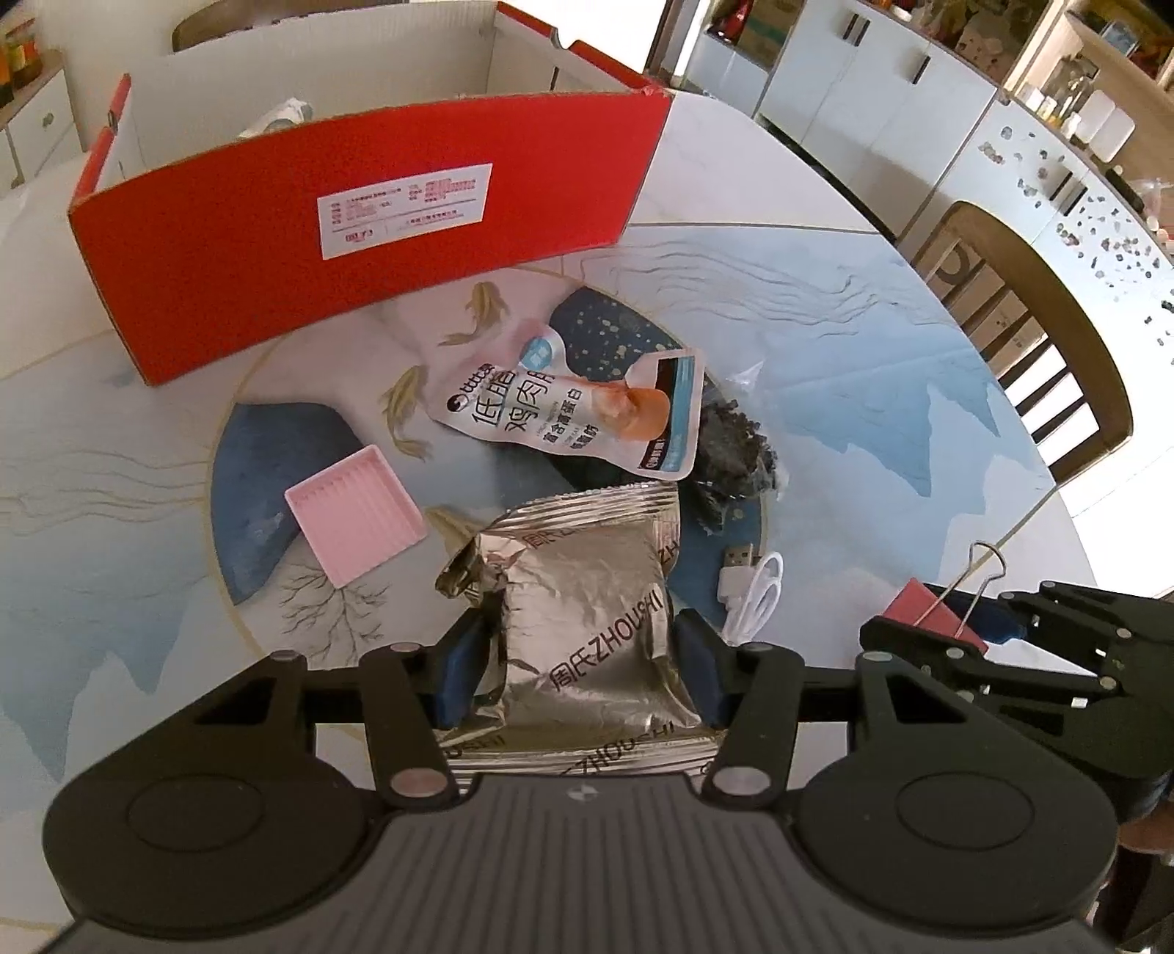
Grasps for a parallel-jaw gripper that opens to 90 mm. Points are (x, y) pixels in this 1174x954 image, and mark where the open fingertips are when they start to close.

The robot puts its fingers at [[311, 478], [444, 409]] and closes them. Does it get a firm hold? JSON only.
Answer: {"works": false, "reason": "finger_hits_object"}

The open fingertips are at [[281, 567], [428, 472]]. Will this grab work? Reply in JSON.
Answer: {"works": true}

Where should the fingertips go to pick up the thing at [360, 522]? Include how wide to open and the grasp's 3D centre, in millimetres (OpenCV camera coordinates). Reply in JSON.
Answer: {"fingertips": [[285, 558], [424, 478]], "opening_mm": 64, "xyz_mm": [-86, 11, 198]}

